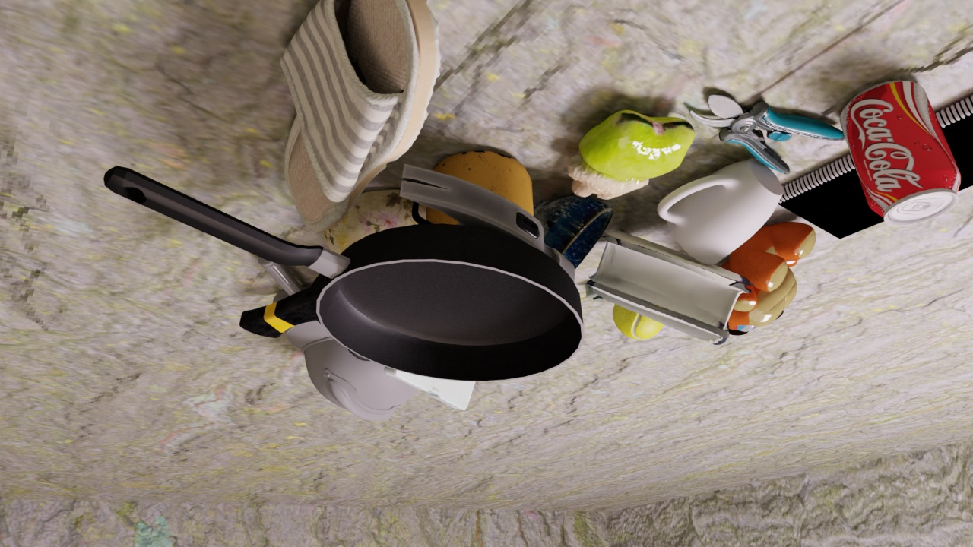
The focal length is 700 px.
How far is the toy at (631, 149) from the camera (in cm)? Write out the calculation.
Edge pixels: (571, 190), (691, 123)
True size: about 11.7 cm
Size in pixels = sqrt((691 - 571)^2 + (190 - 123)^2) = 137 px
Depth = focal length * true size / size in pixels = 700 * 11.7 / 137 = 59.8 cm
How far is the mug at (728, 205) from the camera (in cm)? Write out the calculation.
Edge pixels: (676, 242), (771, 170)
True size: about 11.0 cm
Size in pixels = sqrt((771 - 676)^2 + (242 - 170)^2) = 119 px
Depth = focal length * true size / size in pixels = 700 * 11.0 / 119 = 64.7 cm
